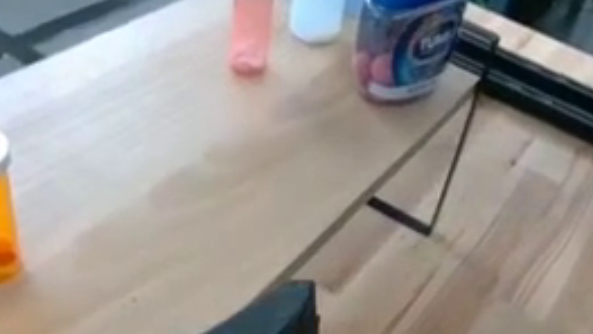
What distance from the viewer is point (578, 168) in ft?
2.205

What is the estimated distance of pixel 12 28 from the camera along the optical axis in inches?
91.58

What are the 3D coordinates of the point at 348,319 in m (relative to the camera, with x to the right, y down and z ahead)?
(0.037, 0.106, 0.506)

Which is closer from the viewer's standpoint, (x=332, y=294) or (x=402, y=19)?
(x=402, y=19)

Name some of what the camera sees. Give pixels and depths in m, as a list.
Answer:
- blue jar [416, 16]: 0.408 m

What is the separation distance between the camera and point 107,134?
15.64 inches

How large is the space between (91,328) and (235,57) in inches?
8.02

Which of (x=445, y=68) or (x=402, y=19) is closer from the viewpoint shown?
(x=402, y=19)

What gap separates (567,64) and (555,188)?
0.788 ft

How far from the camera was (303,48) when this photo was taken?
1.600 feet

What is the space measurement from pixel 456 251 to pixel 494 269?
0.034 m

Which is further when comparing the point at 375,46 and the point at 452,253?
the point at 452,253

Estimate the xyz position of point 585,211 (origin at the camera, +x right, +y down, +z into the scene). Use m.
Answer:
(0.259, 0.039, 0.624)

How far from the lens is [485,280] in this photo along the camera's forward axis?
1.788 ft

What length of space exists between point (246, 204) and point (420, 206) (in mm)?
270

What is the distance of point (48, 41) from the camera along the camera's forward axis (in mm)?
2294

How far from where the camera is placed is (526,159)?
67.6 centimetres

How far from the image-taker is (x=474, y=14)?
90.3cm
